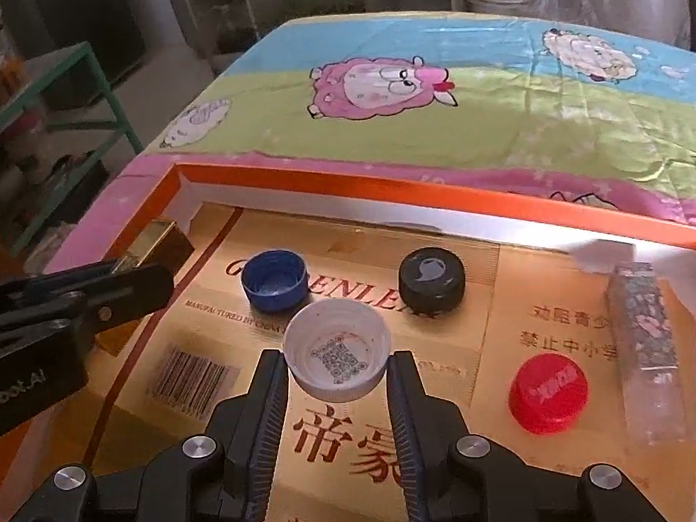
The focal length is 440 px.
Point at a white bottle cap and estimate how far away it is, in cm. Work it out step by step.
Position in the image: (336, 347)
Edges: (319, 400), (352, 300)
Size in pixels = sqrt((352 - 319)^2 + (400 - 300)^2) = 105 px
Real size ≈ 3.1 cm
Depth = focal length * real size / size in pixels = 440 * 3.1 / 105 = 13.0 cm
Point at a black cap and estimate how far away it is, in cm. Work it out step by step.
Position in the image: (431, 281)
Edges: (431, 247), (431, 316)
Size in pixels = 316 - 247 = 69 px
Real size ≈ 3.1 cm
Depth = focal length * real size / size in pixels = 440 * 3.1 / 69 = 19.8 cm
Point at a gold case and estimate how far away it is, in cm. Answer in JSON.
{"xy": [160, 241], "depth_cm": 16.9}
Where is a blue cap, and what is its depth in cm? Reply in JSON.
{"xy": [273, 281], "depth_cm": 20.2}
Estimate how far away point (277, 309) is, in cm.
19.4
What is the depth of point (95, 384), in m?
0.18
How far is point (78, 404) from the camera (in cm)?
17.8
